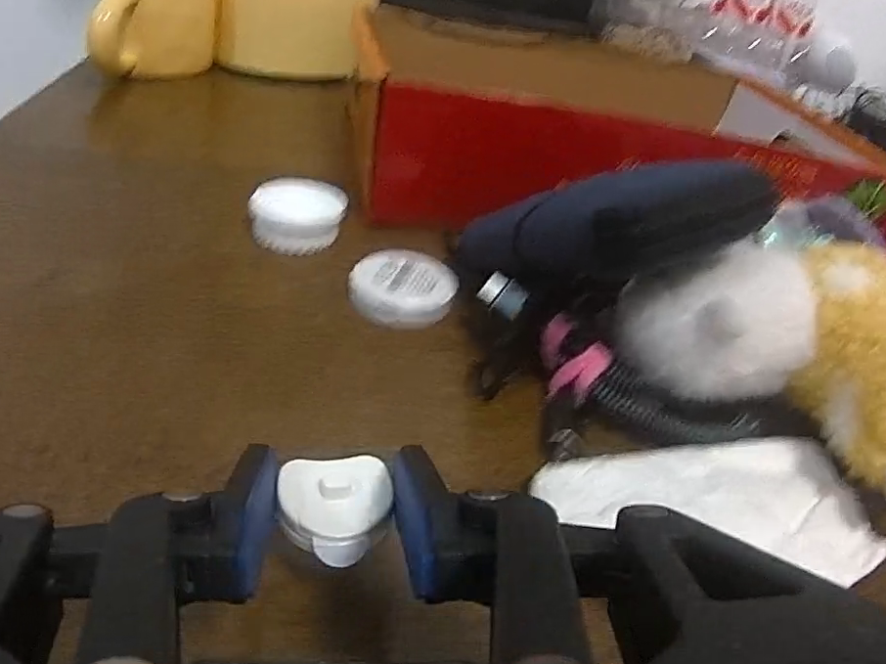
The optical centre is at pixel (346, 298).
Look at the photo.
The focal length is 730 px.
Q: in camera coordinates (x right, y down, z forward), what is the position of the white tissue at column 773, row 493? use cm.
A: (13.4, 6.4, 19.0)
